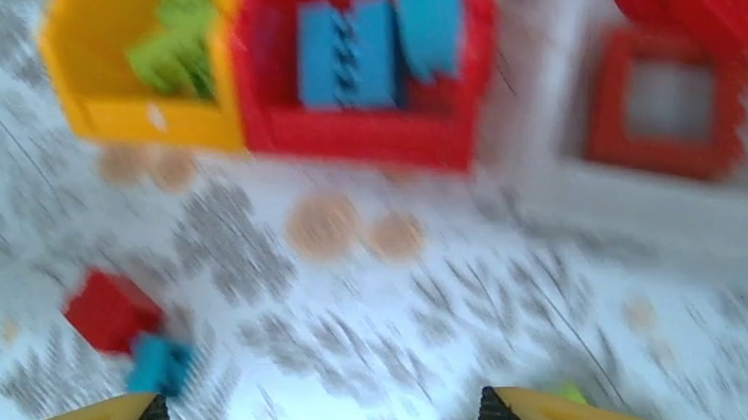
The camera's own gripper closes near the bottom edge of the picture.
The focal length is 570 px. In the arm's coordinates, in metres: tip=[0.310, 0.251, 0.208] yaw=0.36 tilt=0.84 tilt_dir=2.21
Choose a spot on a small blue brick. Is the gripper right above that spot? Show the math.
Small blue brick: pixel (161, 360)
Where the gripper would land: (442, 411)
Offset right in the picture ≈ -0.136 m
Offset up in the picture ≈ 0.027 m
Picture right, in the arm's axes = (cos(yaw), sin(yaw)) = (cos(0.36), sin(0.36)) = (0.936, 0.352)
Picture up, in the arm's axes = (-sin(yaw), cos(yaw)) = (-0.352, 0.936)
Move = offset right × picture right + offset up × picture up = -0.136 × (0.936, 0.352) + 0.027 × (-0.352, 0.936) = (-0.137, -0.023) m
New position = tip + move = (0.310, 0.251) + (-0.137, -0.023) = (0.173, 0.228) m
Distance to move = √((-0.137)² + (-0.023)²) = 0.139 m
Lined up (within 0.02 m)? 0.139 ≥ 0.02, so no
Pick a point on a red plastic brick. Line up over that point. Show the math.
Red plastic brick: pixel (109, 311)
Where the gripper would land: (442, 411)
Offset right in the picture ≈ -0.168 m
Offset up in the picture ≈ 0.053 m
Picture right, in the arm's axes = (cos(yaw), sin(yaw)) = (cos(0.36), sin(0.36)) = (0.936, 0.352)
Picture up, in the arm's axes = (-sin(yaw), cos(yaw)) = (-0.352, 0.936)
Move = offset right × picture right + offset up × picture up = -0.168 × (0.936, 0.352) + 0.053 × (-0.352, 0.936) = (-0.176, -0.010) m
New position = tip + move = (0.310, 0.251) + (-0.176, -0.010) = (0.134, 0.241) m
Distance to move = √((-0.176)² + (-0.010)²) = 0.176 m
Lined up before moving (within 0.02 m)? 0.176 ≥ 0.02, so no
